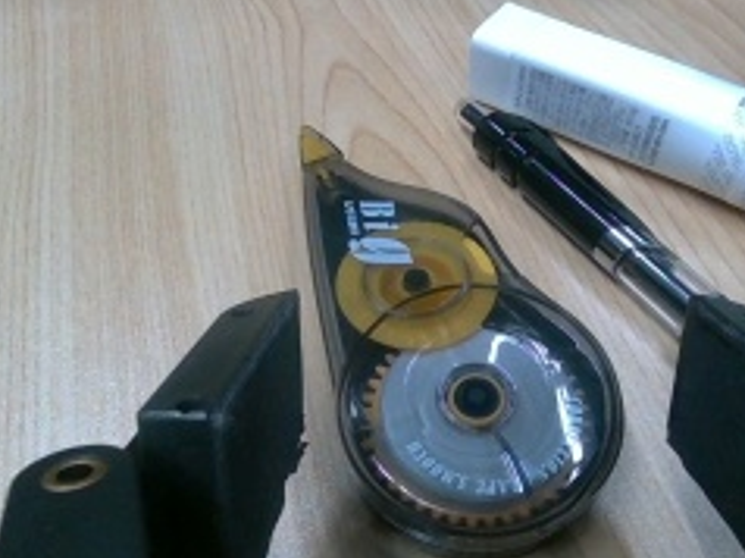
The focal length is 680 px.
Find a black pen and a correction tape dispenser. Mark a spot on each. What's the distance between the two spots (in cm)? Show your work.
Black pen: pixel (574, 211), depth ≈ 14.8 cm
Correction tape dispenser: pixel (461, 390), depth ≈ 11.8 cm
Gap across the image ≈ 4.4 cm
Depth gap = 14.8 - 11.8 = 3.0 cm
Distance = √(gap across the image² + depth gap²) = √(4.4² + 3.0²) = 5.3 cm
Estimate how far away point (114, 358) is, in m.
0.137
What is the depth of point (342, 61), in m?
0.190
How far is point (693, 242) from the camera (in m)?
0.154
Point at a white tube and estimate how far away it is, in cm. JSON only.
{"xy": [668, 114], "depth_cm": 15.0}
